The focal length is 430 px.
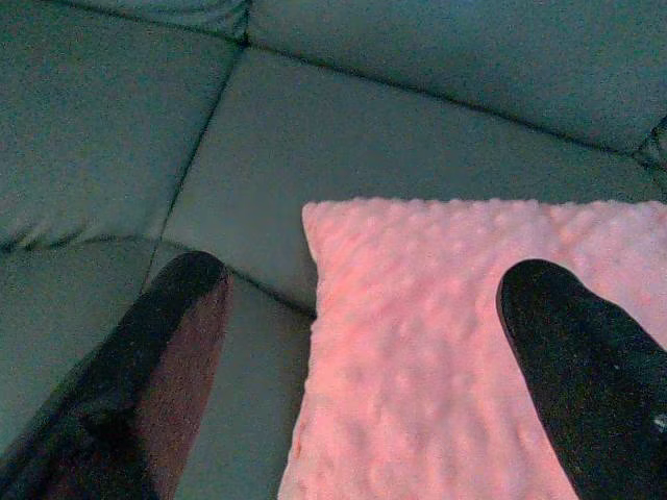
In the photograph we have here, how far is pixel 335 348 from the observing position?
201 mm

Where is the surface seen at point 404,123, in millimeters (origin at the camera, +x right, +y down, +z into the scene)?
(57, -110, 362)

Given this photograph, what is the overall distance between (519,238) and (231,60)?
287 millimetres

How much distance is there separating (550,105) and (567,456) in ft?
1.408

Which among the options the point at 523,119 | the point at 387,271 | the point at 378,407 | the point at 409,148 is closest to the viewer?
the point at 378,407

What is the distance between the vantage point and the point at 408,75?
1.345 feet

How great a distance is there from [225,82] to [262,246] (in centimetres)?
16.8

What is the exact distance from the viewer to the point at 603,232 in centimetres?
24.1

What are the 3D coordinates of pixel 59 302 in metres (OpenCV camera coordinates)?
(-0.150, 0.028, 0.225)

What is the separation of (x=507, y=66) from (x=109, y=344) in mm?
436

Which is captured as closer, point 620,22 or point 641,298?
point 641,298

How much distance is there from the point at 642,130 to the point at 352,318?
0.426 meters

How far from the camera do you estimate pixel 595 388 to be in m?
0.068

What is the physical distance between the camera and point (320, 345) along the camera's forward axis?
20.8 cm

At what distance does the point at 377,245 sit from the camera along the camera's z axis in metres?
0.228

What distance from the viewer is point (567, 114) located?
42.7 cm

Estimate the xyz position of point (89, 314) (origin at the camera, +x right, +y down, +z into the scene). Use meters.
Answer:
(-0.135, 0.034, 0.226)

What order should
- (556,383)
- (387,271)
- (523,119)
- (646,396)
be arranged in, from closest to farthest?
(646,396) < (556,383) < (387,271) < (523,119)

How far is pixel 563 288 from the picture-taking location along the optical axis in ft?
0.278

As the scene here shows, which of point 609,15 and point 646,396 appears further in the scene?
point 609,15

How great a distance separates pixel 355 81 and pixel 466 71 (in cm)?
11.4

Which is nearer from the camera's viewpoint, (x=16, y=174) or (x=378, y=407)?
(x=378, y=407)

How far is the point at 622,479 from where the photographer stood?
0.063 meters
